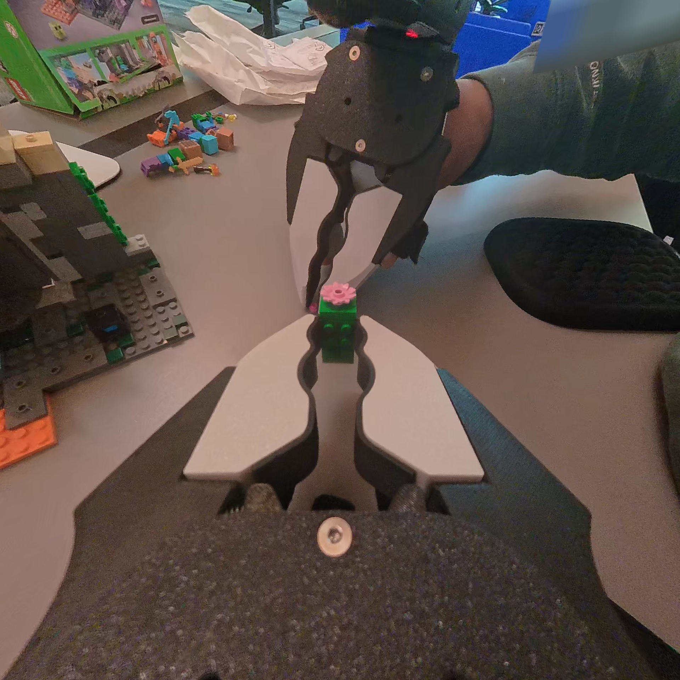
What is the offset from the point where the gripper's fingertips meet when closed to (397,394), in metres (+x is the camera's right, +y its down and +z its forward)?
(0.018, 0.025, -0.060)

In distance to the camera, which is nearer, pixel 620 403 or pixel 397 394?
pixel 397 394

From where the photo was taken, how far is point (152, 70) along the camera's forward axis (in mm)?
396

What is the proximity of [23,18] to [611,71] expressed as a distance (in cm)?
51.2

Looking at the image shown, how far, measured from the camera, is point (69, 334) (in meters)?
0.178

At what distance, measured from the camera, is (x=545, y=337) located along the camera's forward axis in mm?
220

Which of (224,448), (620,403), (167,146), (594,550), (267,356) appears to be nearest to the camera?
(224,448)

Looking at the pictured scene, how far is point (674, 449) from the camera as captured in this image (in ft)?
0.563

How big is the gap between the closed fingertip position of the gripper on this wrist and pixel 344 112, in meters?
0.116

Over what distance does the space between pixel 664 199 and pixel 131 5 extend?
113.8cm

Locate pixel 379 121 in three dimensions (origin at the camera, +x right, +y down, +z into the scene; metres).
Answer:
(0.021, -0.115, 0.151)

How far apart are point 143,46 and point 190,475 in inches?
22.64

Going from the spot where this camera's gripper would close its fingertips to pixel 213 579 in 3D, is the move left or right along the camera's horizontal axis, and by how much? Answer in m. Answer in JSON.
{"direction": "left", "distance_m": 0.018}

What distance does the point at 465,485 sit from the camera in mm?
62

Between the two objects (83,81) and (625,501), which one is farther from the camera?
(83,81)

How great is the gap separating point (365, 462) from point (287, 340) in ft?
0.175

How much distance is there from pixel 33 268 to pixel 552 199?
1.614 feet

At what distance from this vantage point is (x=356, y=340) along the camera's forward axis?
12.7 cm

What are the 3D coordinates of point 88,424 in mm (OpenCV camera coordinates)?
(-137, 46, 156)

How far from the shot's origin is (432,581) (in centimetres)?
4.4

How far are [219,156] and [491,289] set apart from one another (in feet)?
1.075

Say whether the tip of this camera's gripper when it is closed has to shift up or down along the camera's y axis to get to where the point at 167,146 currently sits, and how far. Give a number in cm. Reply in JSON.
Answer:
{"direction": "up", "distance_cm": 21.4}

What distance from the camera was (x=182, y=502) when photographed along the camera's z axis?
0.187 ft

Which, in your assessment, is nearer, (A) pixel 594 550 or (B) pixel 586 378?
(A) pixel 594 550

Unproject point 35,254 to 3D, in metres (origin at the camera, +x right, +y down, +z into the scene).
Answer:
(-0.190, -0.053, 0.178)

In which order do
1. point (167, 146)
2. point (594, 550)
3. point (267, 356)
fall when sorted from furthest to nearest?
point (167, 146), point (594, 550), point (267, 356)

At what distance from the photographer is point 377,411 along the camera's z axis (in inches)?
3.09
